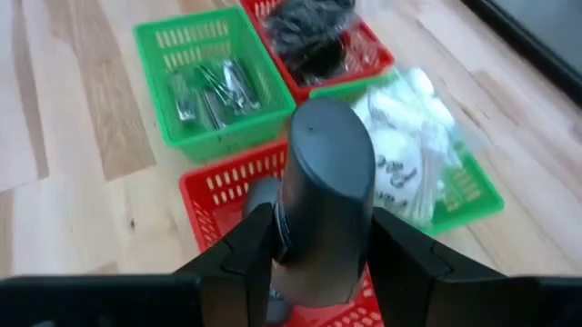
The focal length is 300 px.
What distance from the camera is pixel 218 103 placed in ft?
1.029

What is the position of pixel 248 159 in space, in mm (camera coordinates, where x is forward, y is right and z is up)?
(237, -33, 5)

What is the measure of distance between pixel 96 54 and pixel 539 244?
0.512m

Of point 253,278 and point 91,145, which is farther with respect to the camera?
point 91,145

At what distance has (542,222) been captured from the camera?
0.292 metres

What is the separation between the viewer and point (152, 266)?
24.2 cm

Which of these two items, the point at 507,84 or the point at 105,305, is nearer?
the point at 105,305

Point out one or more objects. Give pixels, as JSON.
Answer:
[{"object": "dark oblong mini bottle", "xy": [328, 190]}]

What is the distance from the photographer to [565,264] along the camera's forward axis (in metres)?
0.273

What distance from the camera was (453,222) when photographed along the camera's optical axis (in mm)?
225

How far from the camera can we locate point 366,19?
41.8 cm

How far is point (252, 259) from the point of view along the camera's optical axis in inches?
2.60

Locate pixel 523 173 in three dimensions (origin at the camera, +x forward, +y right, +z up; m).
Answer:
(0.317, 0.252, -0.010)

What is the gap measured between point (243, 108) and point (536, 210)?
31.9 cm

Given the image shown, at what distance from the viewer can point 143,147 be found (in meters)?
0.292

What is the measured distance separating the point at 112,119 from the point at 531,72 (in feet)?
1.717

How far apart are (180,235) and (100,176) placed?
0.098 metres
